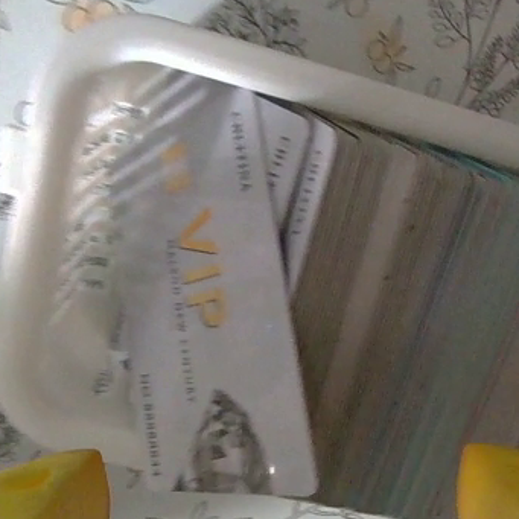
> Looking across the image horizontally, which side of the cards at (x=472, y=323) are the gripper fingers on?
Left
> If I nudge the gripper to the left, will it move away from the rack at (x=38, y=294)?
No
